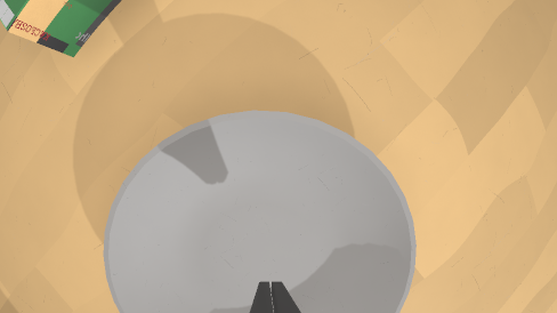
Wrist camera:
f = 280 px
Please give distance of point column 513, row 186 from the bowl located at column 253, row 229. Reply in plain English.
The Euclidean distance from point column 513, row 186 to the bowl located at column 253, row 229 measures 0.194 m.
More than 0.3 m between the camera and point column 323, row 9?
Nope
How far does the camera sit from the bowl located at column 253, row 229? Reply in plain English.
The distance from the camera to the bowl located at column 253, row 229 is 0.147 m.
